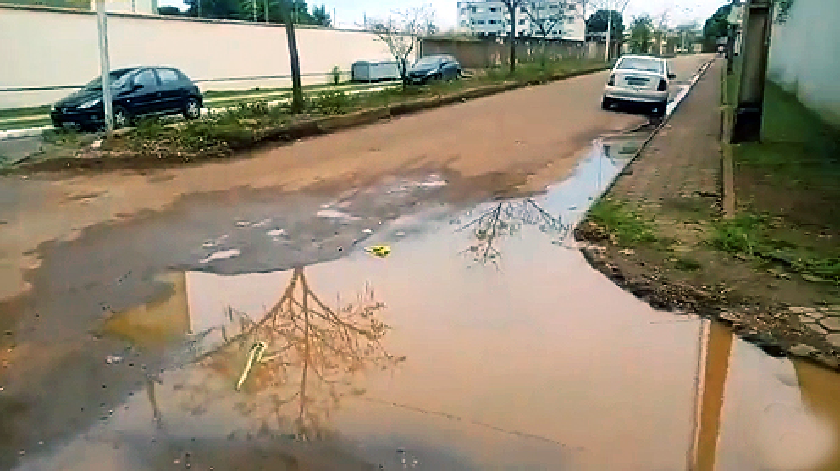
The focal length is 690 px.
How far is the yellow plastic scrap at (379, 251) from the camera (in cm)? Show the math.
Edges: (364, 251), (391, 251)
Real size ≈ 24.7 cm
Size in the image = 391 - 364 = 27 px
Distance = focal length · real size / size in the image = 690 · 24.7 / 27 = 631.2 cm
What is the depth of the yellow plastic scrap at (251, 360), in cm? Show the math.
Edges: (262, 341), (236, 390)
Real size ≈ 34.5 cm
Size in the image = √((262 - 236)² + (390 - 341)²) = 55 px
Distance = focal length · real size / size in the image = 690 · 34.5 / 55 = 432.8 cm
